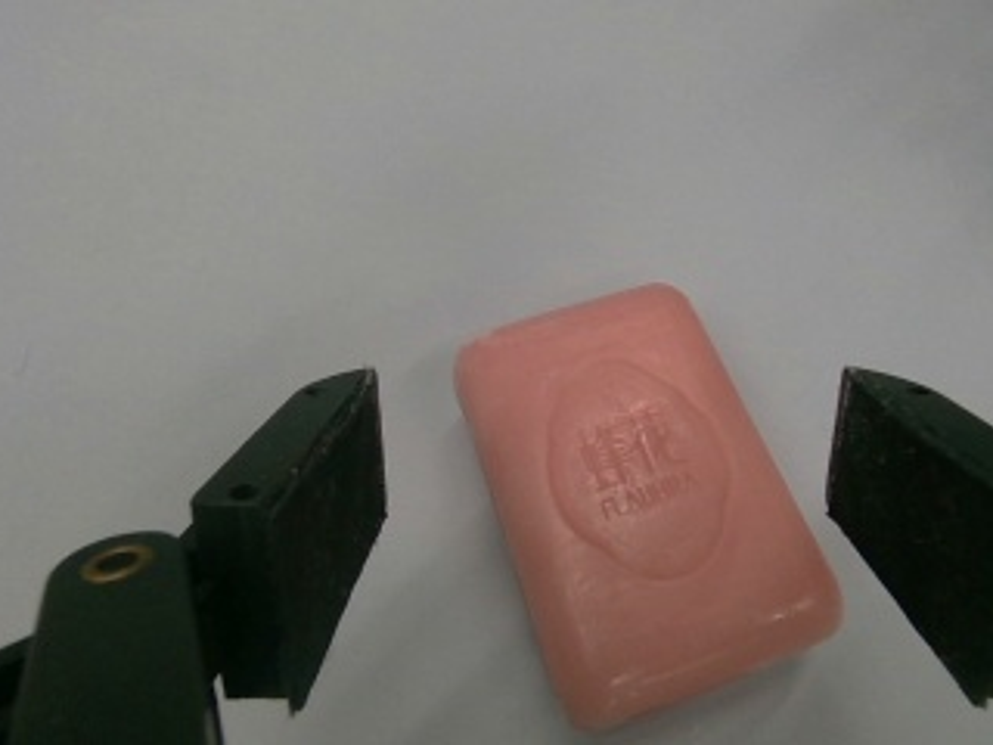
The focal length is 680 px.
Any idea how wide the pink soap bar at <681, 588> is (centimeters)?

5.0 cm

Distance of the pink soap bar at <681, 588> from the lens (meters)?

0.114 m

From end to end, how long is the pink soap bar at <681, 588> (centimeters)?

7.4 cm

